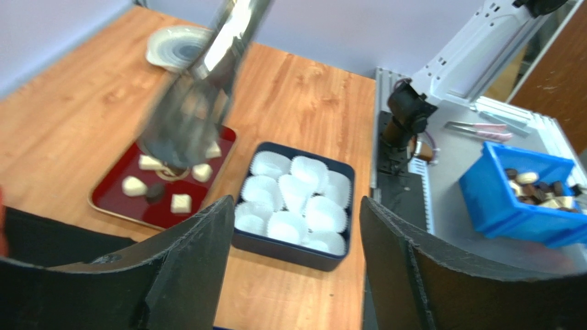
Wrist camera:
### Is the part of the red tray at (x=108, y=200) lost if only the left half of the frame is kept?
no

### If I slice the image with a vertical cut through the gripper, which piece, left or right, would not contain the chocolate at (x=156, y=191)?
right

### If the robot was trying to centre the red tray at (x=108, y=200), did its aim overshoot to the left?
no

